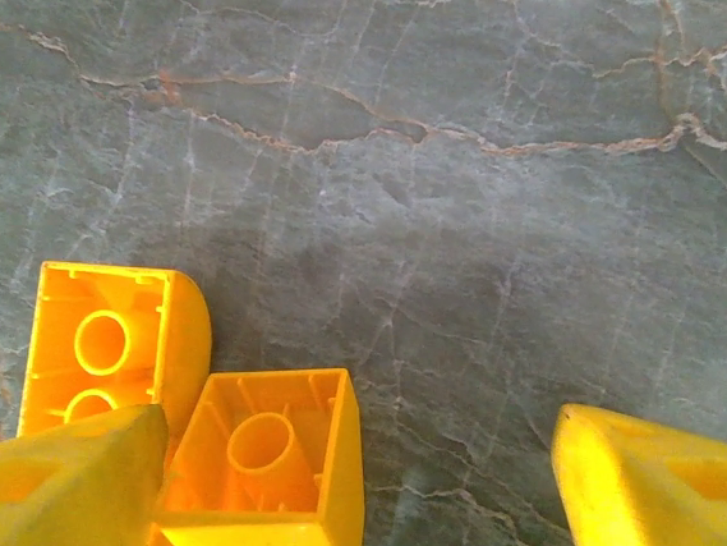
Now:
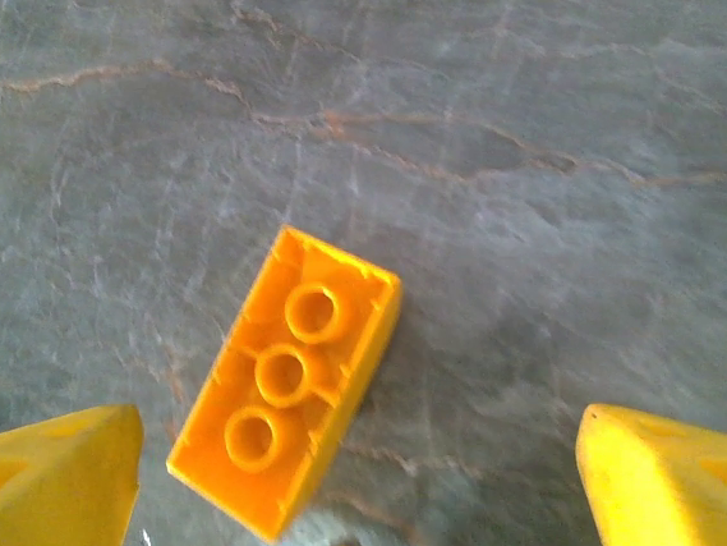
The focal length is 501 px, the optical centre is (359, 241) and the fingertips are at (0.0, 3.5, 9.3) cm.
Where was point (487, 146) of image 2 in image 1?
[333, 111]
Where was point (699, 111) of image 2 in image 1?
[561, 70]
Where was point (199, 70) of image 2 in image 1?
[22, 23]
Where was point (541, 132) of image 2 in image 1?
[391, 94]
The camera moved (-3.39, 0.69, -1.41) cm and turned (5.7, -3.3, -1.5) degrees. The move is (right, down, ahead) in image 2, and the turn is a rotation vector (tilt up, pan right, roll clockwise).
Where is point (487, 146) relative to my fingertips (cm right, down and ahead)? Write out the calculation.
In image 1: (333, 111)
Lens distortion: small
Without the rotation = (333, 111) rotated by (-5.7, 3.3, 1.5) degrees = (365, 163)
Parallax in x = 365 - 487 = -122 px
Pixels from centre = 365 - 359 = 6 px
Depth = (focal length × move right - pixels from centre × move ahead) / parallax = (501 × (-3.39) - 6 × (-1.41)) / (-122) = (-1698.39 - (-8.46)) / (-122) = -1689.93 / (-122) = 13.9 cm
Right of the camera = (x - centre x) × depth / focal length = (487 - 359) × 13.9 / 501 = 3.6 cm
Down from the camera = (y - centre y) × depth / focal length = (146 - 241) × 13.9 / 501 = -2.6 cm
From the fingertips = (right, down, depth) - fingertips = (3.6, -2.6, 13.9) - (0.0, 3.5, 9.3) = (3.6, -6.1, 4.6) cm
Would closing now pinch that exact spot? no
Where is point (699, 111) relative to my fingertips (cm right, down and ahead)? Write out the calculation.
In image 1: (561, 70)
Lens distortion: small
Without the rotation = (561, 70) rotated by (-5.7, 3.3, 1.5) degrees = (593, 126)
Parallax in x = 593 - 699 = -106 px
Pixels from centre = 593 - 359 = 234 px
Depth = (focal length × move right - pixels from centre × move ahead) / parallax = (501 × (-3.39) - 234 × (-1.41)) / (-106) = (-1698.39 - (-329.94)) / (-106) = -1368.45 / (-106) = 12.9 cm
Right of the camera ≈ 8.9 cm
Down from the camera ≈ -3.4 cm
From the fingertips = (right, down, depth) - fingertips = (8.9, -3.4, 12.9) - (0.0, 3.5, 9.3) = (8.9, -6.9, 3.6) cm
Would closing now pinch that exact spot? no
